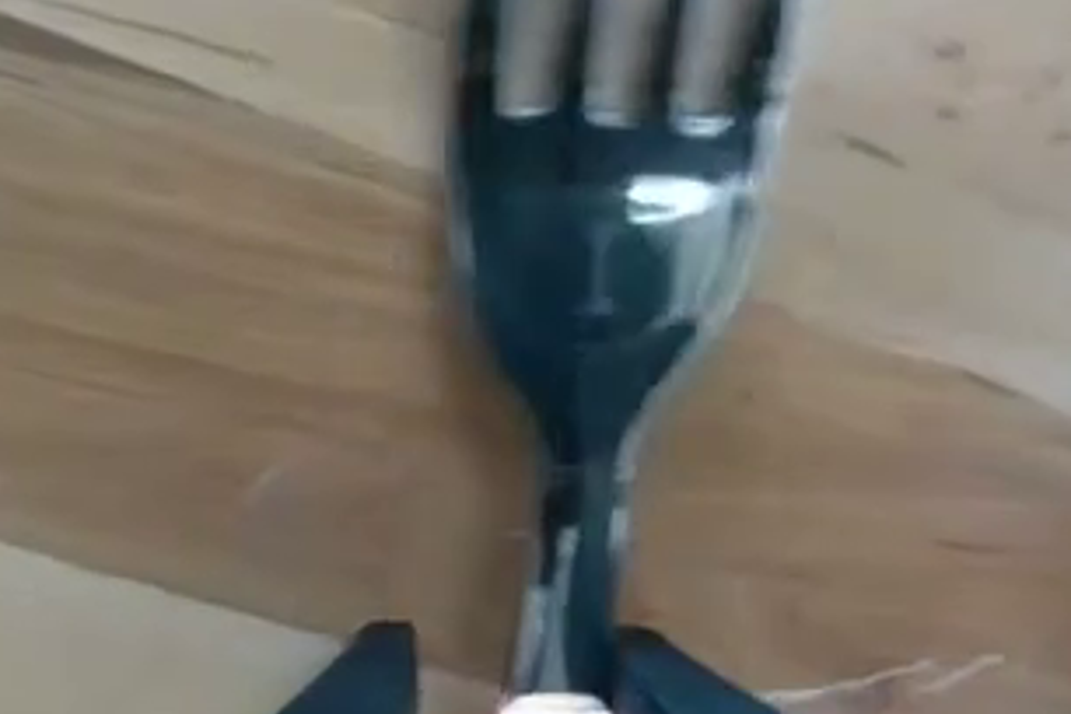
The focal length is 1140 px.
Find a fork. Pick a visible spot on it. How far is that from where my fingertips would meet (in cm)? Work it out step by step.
Where the fingertips would meet: pixel (518, 675), depth ≈ 10.9 cm
Fork: pixel (603, 194), depth ≈ 8.1 cm
Forward = object depth − fingertip depth = 8.1 − 10.9 = -2.8 cm
Right of the fingertips ≈ 0.3 cm
Down from the fingertips ≈ -3.9 cm
Distance = √(forward² + right² + down²) = √((-2.8)² + 0.3² + (-3.9)²) = 4.8 cm
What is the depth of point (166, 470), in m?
0.095
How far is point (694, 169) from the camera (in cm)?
8.1
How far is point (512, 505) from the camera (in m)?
0.098
